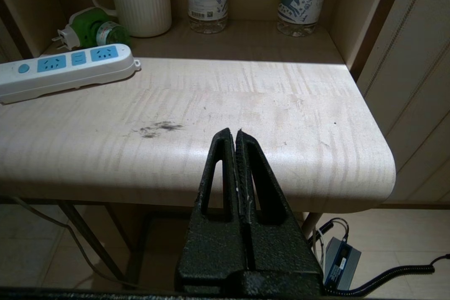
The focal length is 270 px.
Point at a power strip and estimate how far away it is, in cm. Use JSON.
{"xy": [25, 78], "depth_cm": 32.8}
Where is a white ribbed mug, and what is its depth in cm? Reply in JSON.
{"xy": [143, 13], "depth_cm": 44.1}
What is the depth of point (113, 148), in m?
0.298
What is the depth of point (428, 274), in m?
0.965
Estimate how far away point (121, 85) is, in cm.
36.8
